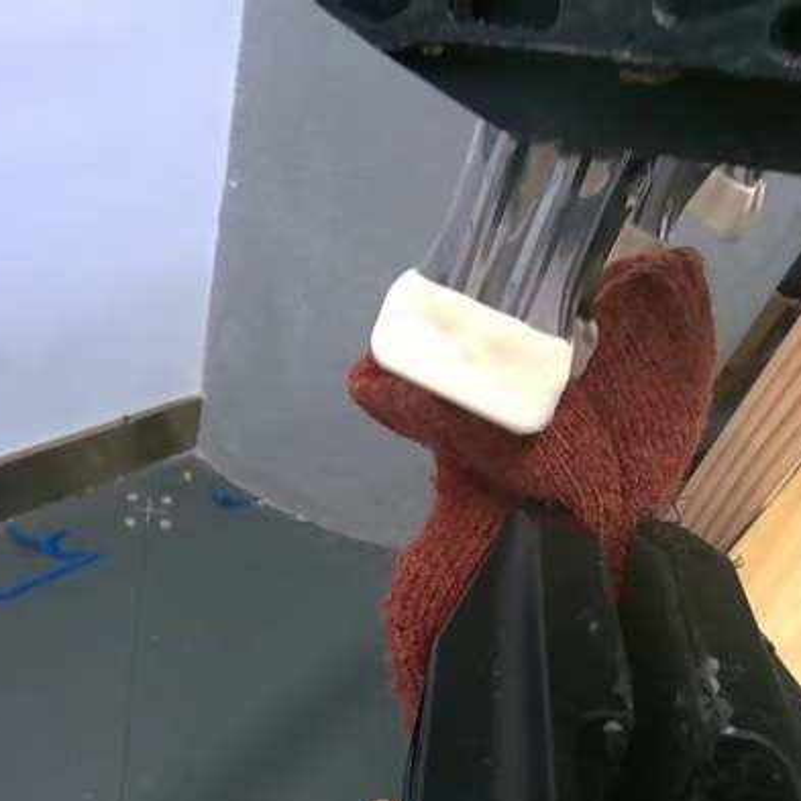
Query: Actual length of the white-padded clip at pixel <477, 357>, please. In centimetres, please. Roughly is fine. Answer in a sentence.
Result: It measures roughly 2 cm.
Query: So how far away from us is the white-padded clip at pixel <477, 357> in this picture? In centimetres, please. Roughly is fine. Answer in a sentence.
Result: That's 8 cm.
